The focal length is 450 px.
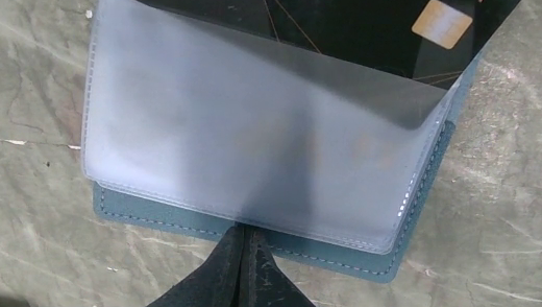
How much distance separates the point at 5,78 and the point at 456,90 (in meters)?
0.14

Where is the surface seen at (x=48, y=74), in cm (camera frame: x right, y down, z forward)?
(-7.0, -2.5, 14.2)

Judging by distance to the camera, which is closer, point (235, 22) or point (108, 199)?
point (235, 22)

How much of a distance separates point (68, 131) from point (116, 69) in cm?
3.9

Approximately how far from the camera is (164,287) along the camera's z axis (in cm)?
16.8

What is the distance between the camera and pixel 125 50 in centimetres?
12.2

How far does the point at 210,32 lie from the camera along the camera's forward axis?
117 mm

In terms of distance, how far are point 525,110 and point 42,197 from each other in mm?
160

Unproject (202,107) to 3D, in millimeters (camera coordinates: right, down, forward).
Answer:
(-19, -13, 125)

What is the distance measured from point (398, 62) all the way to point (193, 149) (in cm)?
6.0

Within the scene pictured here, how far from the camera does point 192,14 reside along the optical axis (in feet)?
0.38

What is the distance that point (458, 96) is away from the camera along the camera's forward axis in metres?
0.13

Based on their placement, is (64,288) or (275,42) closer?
(275,42)

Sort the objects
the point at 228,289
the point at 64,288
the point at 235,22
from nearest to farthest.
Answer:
the point at 228,289
the point at 235,22
the point at 64,288

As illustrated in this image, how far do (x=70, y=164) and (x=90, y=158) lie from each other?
22 millimetres

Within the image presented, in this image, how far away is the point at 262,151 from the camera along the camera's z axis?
5.03 inches

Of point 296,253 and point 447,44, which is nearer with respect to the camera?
point 447,44

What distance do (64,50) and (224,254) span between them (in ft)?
0.27

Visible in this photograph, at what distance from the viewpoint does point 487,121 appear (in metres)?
0.13

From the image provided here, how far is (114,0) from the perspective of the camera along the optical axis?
4.64 inches

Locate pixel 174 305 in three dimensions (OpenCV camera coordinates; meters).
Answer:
(-0.018, 0.028, 0.081)

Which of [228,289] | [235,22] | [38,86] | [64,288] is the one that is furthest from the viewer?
[64,288]

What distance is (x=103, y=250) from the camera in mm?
165
